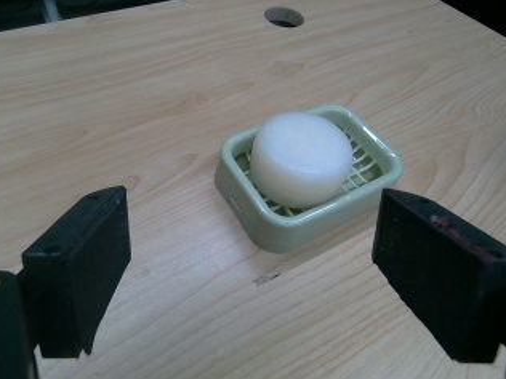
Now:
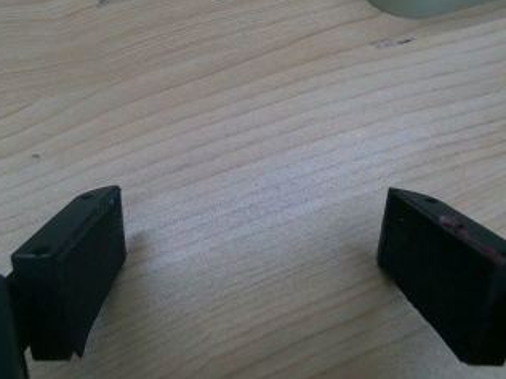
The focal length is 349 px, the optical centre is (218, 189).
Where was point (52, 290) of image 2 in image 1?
on the gripper
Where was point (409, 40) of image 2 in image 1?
[277, 275]
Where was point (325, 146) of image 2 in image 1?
out of view
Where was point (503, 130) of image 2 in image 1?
[334, 348]
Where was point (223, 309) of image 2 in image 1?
out of view
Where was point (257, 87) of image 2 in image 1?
[178, 334]
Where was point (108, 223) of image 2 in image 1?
on the gripper
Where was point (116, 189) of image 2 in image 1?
on the gripper
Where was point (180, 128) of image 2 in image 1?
out of view
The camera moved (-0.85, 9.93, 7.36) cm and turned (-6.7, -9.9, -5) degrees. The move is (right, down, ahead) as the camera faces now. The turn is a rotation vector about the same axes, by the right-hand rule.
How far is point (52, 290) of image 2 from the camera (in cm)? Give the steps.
Same point in image 1: it moves with the camera, so can't triangulate
Depth ≈ 6.1 cm
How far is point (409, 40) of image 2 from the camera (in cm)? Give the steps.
Same point in image 1: (277, 275)
Lens distortion: small
Without the rotation = (277, 275) rotated by (6.7, 9.9, 5) degrees = (333, 243)
Shift in y = 243 − 40 = 203 px
Pixels from centre = 243 − 189 = 54 px
Depth = (focal length × move down − pixels from centre × move ahead) ÷ shift = (349 × 9.93 − 54 × 7.36) ÷ 203 = (3465.57 − 397.44) ÷ 203 = 3068.13 ÷ 203 = 15.1 cm
